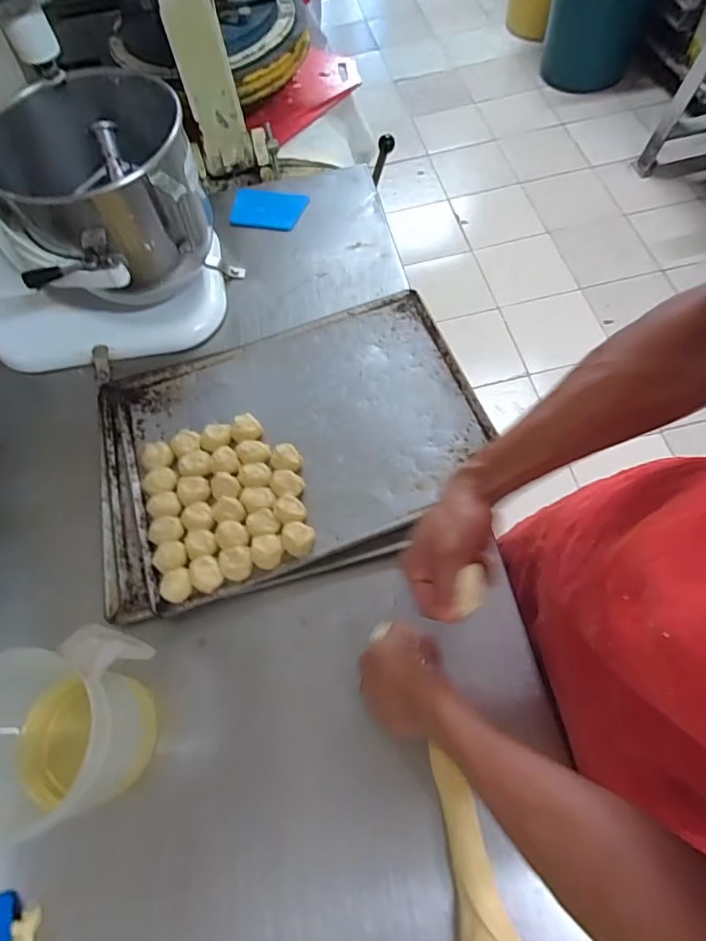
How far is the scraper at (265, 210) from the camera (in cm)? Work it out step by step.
Opposite edges: (232, 204), (304, 212)
True size ~ 12.4 cm
Size in pixels = sqrt((304 - 232)**2 + (212 - 204)**2) = 72 px
Focal length ~ 500 px
Distance from the camera = focal length * true size / size in pixels = 500 * 12.4 / 72 = 86.1 cm
